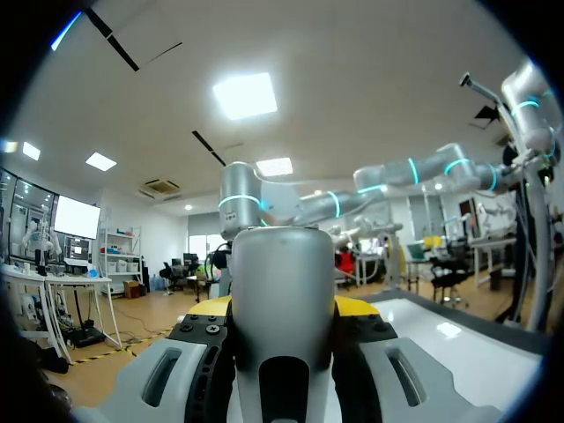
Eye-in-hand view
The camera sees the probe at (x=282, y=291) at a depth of 0.07 m.
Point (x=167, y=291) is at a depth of 3.93 m.
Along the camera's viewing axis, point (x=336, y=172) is 3.83 m out.
